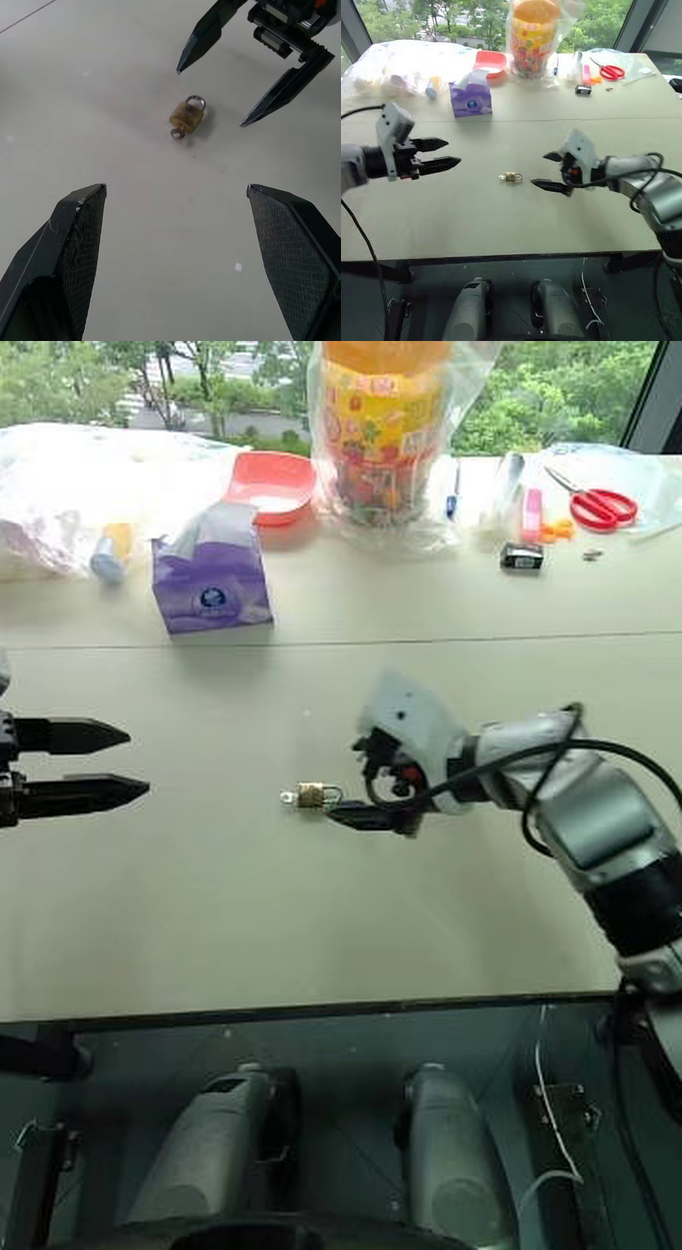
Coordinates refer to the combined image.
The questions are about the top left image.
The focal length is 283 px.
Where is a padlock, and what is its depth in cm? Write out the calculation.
Location: (188, 115)
Endpoints: (175, 108), (197, 124)
Apparent size = sqrt((197 - 175)^2 + (124 - 108)^2) = 27 px
Actual size: about 2.4 cm
Depth = focal length * actual size / apparent size = 283 * 2.4 / 27 = 25.2 cm
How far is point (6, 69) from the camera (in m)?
0.253
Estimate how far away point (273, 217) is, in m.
0.083
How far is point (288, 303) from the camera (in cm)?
7.3
